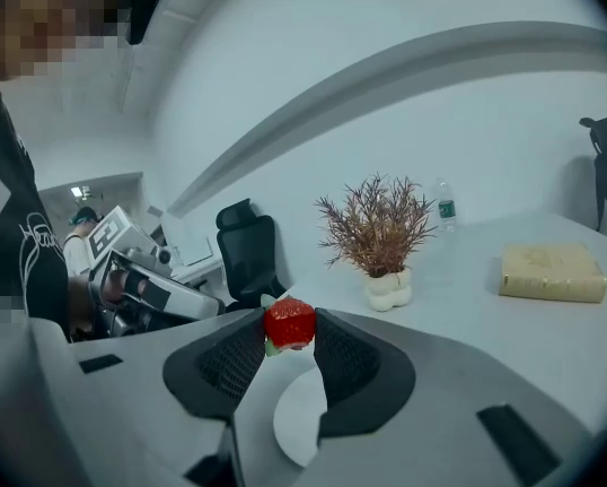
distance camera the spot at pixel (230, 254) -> 1219 mm
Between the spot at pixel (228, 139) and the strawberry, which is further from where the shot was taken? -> the spot at pixel (228, 139)
